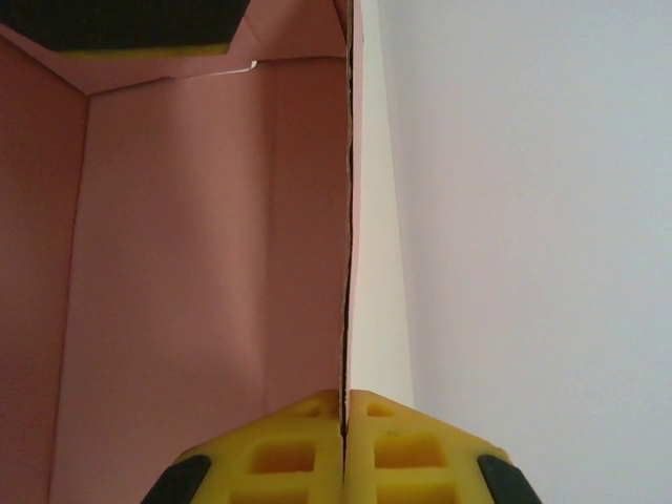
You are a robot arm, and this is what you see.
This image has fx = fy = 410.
farther item, the spot at pixel 611,146 vs the spot at pixel 70,406 = spot at pixel 611,146
measured depth of the spot at pixel 235,378 (centimetres) = 14.2
the spot at pixel 440,362 camera distance (centimetres) = 57.2
the spot at pixel 468,294 to the spot at pixel 440,362 dist (centimetres) = 11.1
estimated depth of the spot at pixel 360,315 (centimetres) = 37.8
the spot at pixel 641,327 distance to camera (centimetres) = 45.0
